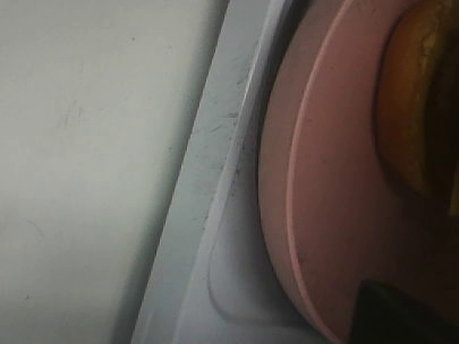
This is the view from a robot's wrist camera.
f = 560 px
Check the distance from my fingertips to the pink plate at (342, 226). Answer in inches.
approx. 7 in
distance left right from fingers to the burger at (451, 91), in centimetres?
right 13 cm
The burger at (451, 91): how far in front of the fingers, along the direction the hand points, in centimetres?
approx. 15 cm
